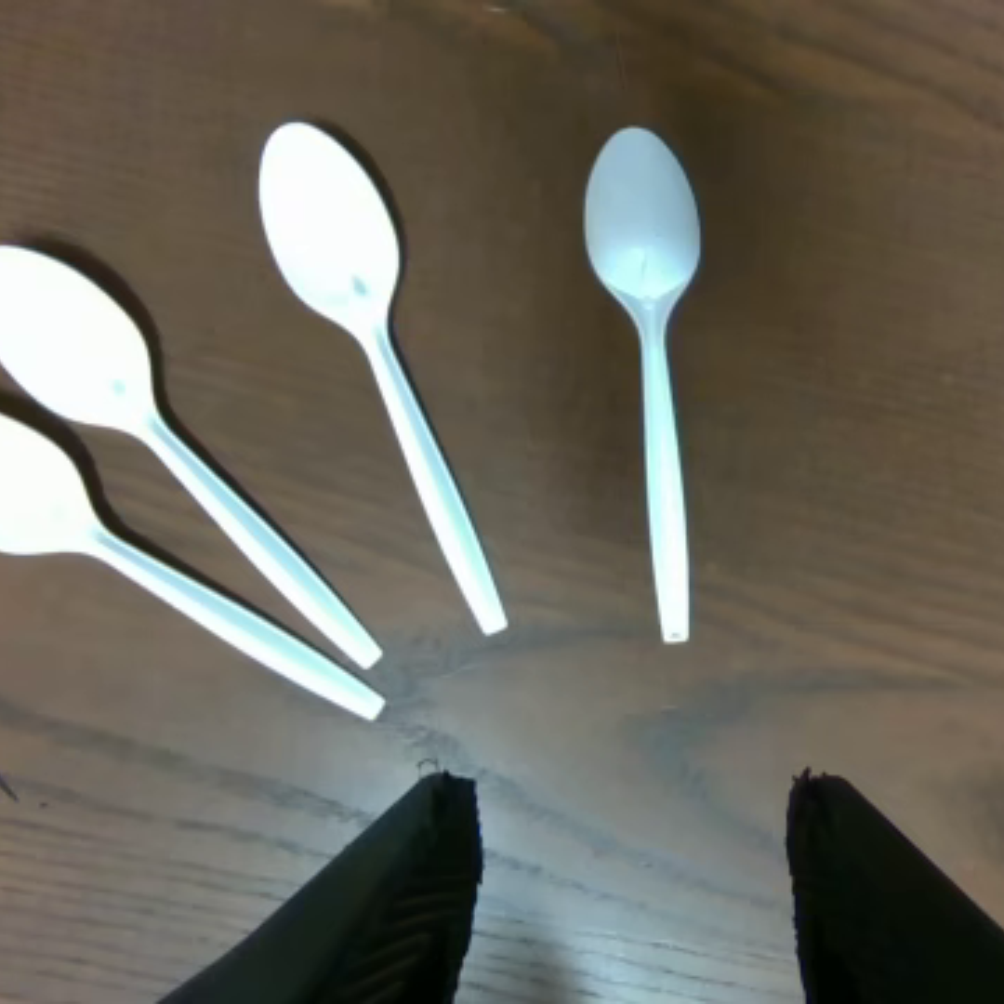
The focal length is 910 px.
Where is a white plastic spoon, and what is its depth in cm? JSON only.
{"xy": [68, 344], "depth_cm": 27.8}
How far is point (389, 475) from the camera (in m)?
0.290
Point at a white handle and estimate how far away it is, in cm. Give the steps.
Position in the image: (246, 528)
Opposite edges: (149, 434), (376, 660)
Apparent size = sqrt((376 - 149)^2 + (660 - 434)^2) = 320 px
Real size ≈ 10.0 cm
Distance from the camera = focal length * real size / apparent size = 910 * 10.0 / 320 = 28.4 cm
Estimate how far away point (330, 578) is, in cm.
28.7
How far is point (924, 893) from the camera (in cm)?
6.7
